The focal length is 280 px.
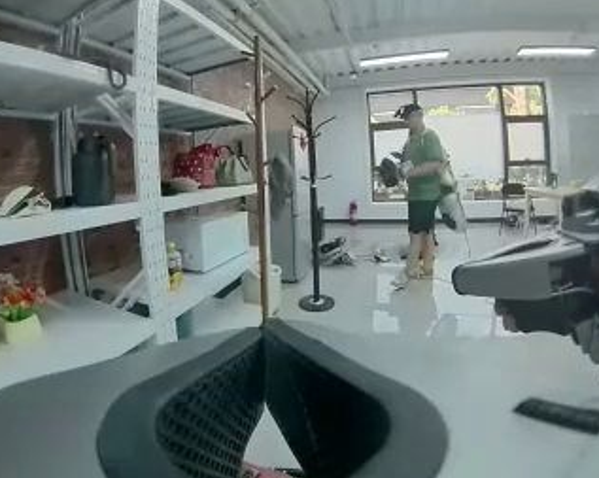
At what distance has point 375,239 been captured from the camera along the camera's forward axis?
433.5 centimetres

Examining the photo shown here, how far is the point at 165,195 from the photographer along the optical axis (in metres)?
1.055

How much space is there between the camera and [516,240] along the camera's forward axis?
147.97 inches

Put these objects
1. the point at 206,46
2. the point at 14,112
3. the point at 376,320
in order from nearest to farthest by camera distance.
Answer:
the point at 14,112 → the point at 206,46 → the point at 376,320

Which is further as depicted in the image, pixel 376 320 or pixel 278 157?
pixel 376 320

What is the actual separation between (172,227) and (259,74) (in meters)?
0.860

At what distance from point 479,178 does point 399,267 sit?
3.298 meters

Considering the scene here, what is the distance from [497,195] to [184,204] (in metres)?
5.858

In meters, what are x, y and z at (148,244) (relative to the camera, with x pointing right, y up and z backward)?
(-0.511, -0.031, -0.892)

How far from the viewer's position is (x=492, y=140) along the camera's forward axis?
4771mm

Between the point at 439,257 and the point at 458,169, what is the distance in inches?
102.88

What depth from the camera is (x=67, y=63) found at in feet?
1.660

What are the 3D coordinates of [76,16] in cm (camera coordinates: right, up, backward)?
(-95.2, 93.8, -77.0)

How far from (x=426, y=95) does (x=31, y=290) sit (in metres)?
6.004

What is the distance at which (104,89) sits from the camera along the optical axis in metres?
0.680

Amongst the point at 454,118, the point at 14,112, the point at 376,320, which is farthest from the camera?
the point at 454,118

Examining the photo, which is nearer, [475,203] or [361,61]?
[361,61]

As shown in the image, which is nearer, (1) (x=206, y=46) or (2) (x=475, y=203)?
(1) (x=206, y=46)

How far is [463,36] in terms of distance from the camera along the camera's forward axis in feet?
9.521

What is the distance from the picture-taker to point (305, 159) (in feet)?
9.065

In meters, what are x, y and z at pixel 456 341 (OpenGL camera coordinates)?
(1.017, -0.679, -1.757)

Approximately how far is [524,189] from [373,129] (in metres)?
2.727

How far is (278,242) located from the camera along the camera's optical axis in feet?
8.799
